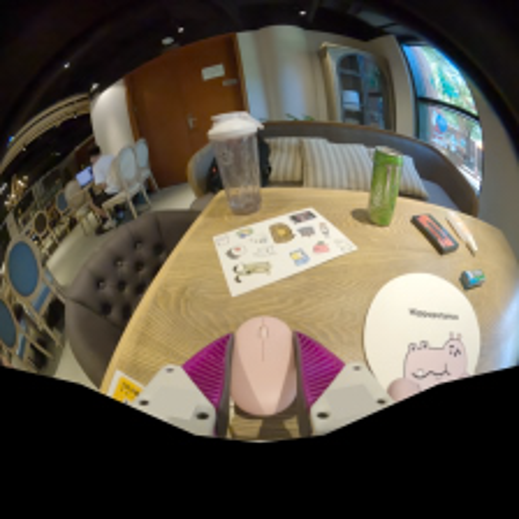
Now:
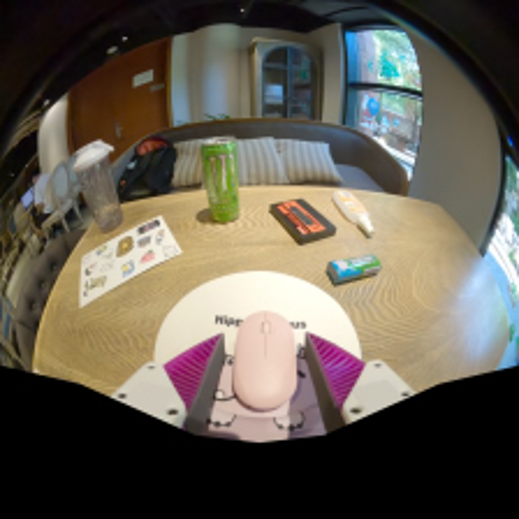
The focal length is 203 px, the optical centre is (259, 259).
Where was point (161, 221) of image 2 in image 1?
[315, 213]
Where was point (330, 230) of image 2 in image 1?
[455, 246]
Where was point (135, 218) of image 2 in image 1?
[278, 206]
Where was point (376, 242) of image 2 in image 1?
[477, 259]
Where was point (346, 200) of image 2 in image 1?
[458, 221]
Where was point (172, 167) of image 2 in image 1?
[267, 162]
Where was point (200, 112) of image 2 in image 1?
[280, 111]
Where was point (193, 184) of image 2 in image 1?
[291, 181]
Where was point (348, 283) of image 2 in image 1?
[470, 289]
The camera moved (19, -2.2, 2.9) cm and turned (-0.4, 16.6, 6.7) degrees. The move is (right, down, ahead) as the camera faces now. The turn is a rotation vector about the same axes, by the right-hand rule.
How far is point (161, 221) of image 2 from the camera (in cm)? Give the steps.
Match in image 1: (315, 213)
Lens distortion: too large to triangulate
Estimated depth ≈ 38.6 cm
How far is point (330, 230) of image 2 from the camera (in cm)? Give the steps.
Match in image 1: (455, 246)
Lens distortion: too large to triangulate
Estimated depth ≈ 33.7 cm
